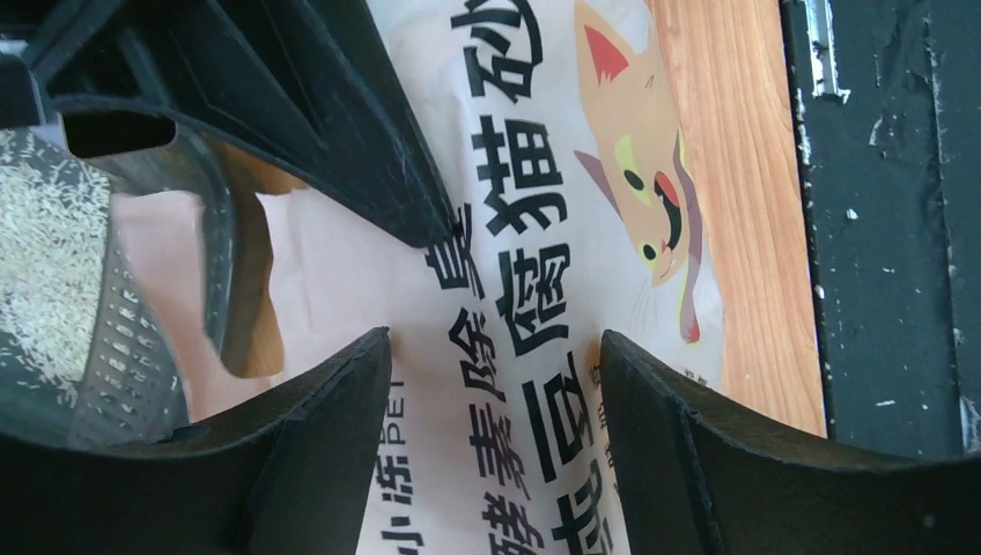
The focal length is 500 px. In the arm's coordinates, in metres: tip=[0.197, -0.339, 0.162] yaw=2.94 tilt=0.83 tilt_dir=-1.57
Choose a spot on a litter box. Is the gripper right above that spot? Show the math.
Litter box: pixel (131, 405)
Spot straight below the gripper: (494, 340)
Error right in the picture ≈ -0.216 m
Error up in the picture ≈ -0.062 m
Picture right, in the arm's axes = (cos(yaw), sin(yaw)) = (cos(2.94), sin(2.94)) = (-0.980, 0.200)
Picture up, in the arm's axes = (-sin(yaw), cos(yaw)) = (-0.200, -0.980)
Move = error right × picture right + error up × picture up = -0.216 × (-0.980, 0.200) + (-0.062) × (-0.200, -0.980) = (0.224, 0.018) m
New position = tip + move = (0.197, -0.339) + (0.224, 0.018) = (0.421, -0.321) m
Length of the move = √(0.224² + 0.018²) = 0.225 m
Lined up (within 0.02 m)? 0.225 ≥ 0.02, so no
